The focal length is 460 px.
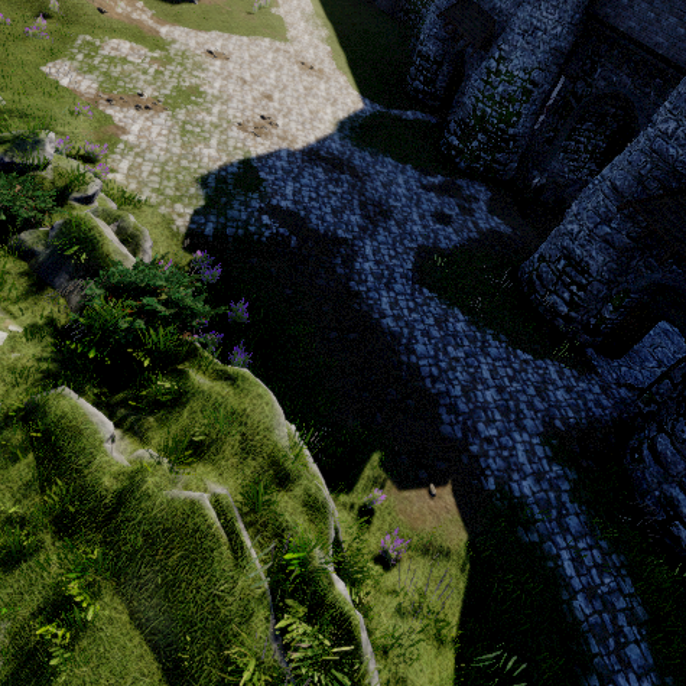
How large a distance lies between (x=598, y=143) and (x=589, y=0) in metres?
6.62

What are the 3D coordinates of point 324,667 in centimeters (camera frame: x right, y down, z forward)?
(-21, 443, 687)

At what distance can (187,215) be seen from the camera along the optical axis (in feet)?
50.2

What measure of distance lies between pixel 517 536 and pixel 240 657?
736cm

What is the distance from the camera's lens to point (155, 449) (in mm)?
8229

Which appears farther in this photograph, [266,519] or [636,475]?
[636,475]

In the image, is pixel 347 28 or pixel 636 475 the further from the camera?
pixel 347 28

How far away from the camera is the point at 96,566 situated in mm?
6807

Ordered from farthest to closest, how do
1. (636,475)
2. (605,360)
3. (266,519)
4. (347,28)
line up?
(347,28) → (605,360) → (636,475) → (266,519)

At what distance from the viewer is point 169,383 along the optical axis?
8.52m

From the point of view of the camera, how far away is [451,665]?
8800 millimetres

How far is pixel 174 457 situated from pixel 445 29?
29117 mm

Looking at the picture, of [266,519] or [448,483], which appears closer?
[266,519]

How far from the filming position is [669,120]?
12.4 meters

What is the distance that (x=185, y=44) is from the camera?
947 inches

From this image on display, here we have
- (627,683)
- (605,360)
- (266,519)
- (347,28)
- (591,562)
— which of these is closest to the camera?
(266,519)

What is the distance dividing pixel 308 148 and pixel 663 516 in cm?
1877

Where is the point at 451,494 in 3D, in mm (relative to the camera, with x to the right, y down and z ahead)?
(2723, 3684, 11551)

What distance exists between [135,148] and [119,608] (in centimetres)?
1527

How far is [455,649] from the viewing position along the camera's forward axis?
908 centimetres

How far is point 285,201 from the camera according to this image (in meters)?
17.2

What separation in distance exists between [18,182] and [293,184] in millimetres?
9103

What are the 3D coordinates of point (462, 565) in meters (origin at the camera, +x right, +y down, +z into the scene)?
(2.72, 4.89, 10.53)
